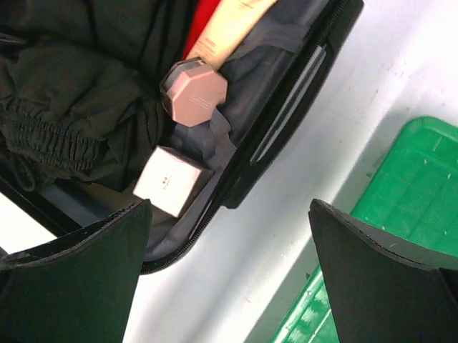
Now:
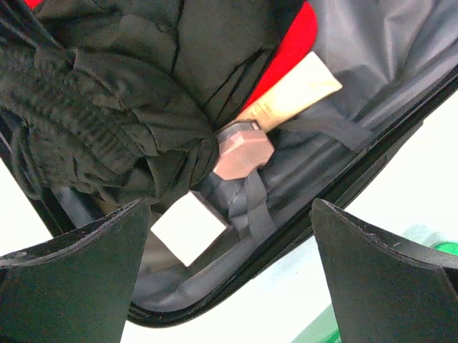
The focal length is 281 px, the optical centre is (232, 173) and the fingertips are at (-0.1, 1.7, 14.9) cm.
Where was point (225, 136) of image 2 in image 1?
[172, 81]
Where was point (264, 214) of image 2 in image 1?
[229, 146]
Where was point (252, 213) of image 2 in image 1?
[219, 150]
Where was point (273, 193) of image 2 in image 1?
[237, 123]
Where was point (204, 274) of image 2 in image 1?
[186, 217]
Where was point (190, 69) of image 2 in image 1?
[112, 24]
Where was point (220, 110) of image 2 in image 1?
[159, 58]
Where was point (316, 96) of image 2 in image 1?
[255, 15]
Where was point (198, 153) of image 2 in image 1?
[145, 109]
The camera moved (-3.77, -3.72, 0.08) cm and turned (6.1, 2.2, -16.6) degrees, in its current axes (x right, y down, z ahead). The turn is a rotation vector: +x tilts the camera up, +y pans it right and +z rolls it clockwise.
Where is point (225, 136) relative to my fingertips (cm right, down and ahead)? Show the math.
Match in image 1: (172, 81)
Lens distortion: small
Without the rotation = (172, 81) rotated by (-6.1, -2.2, 16.6) degrees = (187, 98)
Shift in x = 187 − 225 = -38 px
Pixels from centre = 187 − 232 = -45 px
Depth = (focal length × move right − pixels from centre × move ahead) / shift = (281 × (-3.77) − (-45) × 0.08) / (-38) = (-1059.37 − (-3.6)) / (-38) = -1055.77 / (-38) = 27.8 cm
Right of the camera = (x − centre x) × depth / focal length = (225 − 232) × 27.8 / 281 = -0.7 cm
Down from the camera = (y − centre y) × depth / focal length = (136 − 173) × 27.8 / 281 = -3.7 cm
Offset = (right, down, depth) − fingertips = (-0.7, -3.7, 27.8) − (-0.1, 1.7, 14.9) = (-0.6, -5.4, 12.9) cm
Would the fingertips close on that exact spot? no
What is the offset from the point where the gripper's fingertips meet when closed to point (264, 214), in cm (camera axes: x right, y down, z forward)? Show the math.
Match in image 1: (229, 146)
Lens distortion: small
Without the rotation = (229, 146) rotated by (-6.1, -2.2, 16.6) degrees = (222, 174)
Shift in x = 222 − 264 = -42 px
Pixels from centre = 222 − 232 = -10 px
Depth = (focal length × move right − pixels from centre × move ahead) / shift = (281 × (-3.77) − (-10) × 0.08) / (-42) = (-1059.37 − (-0.8)) / (-42) = -1058.57 / (-42) = 25.2 cm
Right of the camera = (x − centre x) × depth / focal length = (264 − 232) × 25.2 / 281 = 2.9 cm
Down from the camera = (y − centre y) × depth / focal length = (214 − 173) × 25.2 / 281 = 3.7 cm
Offset = (right, down, depth) − fingertips = (2.9, 3.7, 25.2) − (-0.1, 1.7, 14.9) = (3.0, 2.0, 10.3) cm
Would the fingertips close on that exact spot? no
